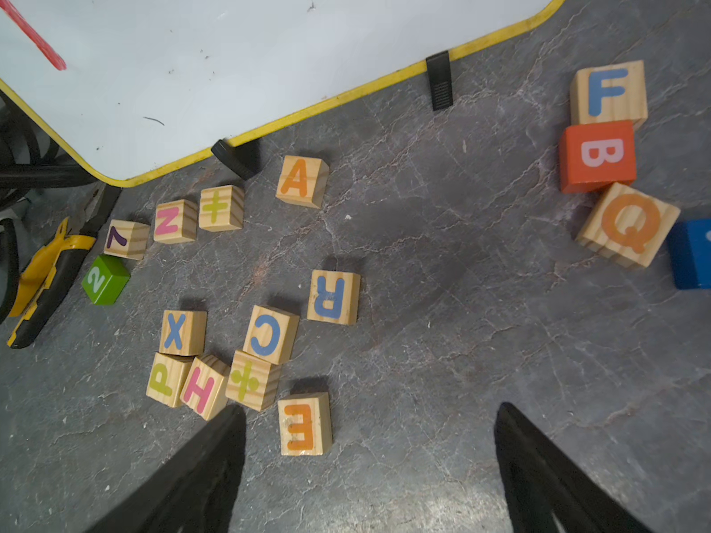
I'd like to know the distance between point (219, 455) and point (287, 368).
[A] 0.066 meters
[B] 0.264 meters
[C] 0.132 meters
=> C
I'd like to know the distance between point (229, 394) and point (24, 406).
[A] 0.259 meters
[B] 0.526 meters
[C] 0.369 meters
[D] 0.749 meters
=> A
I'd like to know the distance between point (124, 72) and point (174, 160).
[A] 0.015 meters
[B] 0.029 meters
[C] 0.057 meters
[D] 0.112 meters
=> C
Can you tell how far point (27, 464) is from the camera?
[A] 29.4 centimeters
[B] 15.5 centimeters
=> A
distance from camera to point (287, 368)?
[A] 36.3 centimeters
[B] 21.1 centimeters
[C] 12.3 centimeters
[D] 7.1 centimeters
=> B
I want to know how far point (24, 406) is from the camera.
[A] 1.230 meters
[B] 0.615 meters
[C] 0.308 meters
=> C
